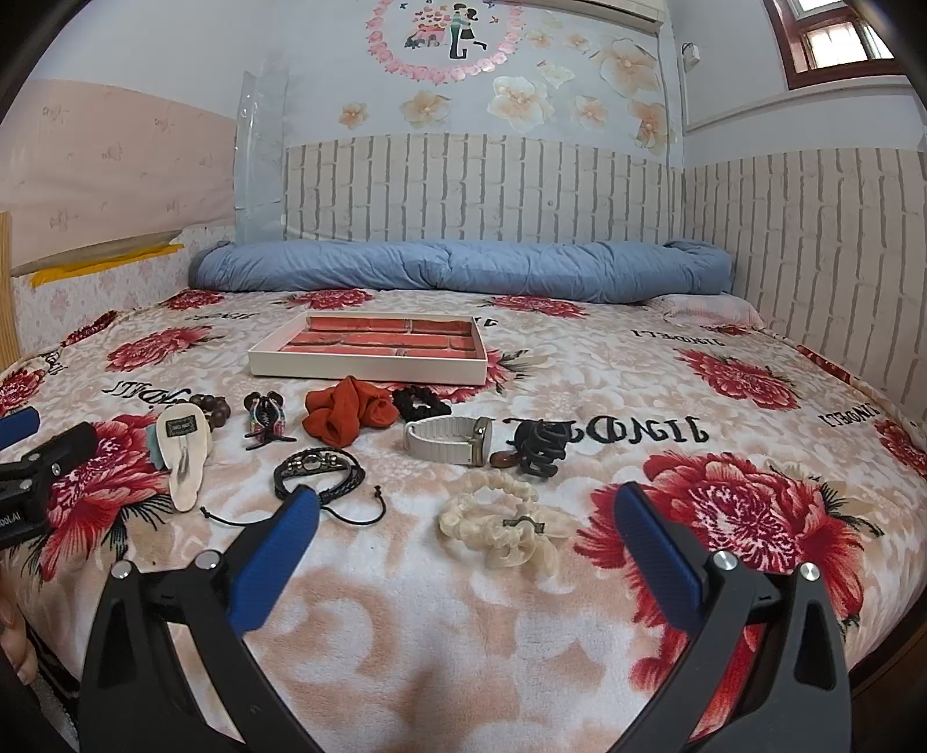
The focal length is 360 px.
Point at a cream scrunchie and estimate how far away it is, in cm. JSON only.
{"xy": [516, 540], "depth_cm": 19.0}
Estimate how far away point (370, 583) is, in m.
0.17
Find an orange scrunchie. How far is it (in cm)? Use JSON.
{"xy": [349, 406], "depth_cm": 30.9}
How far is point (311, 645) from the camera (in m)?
0.13
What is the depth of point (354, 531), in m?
0.20
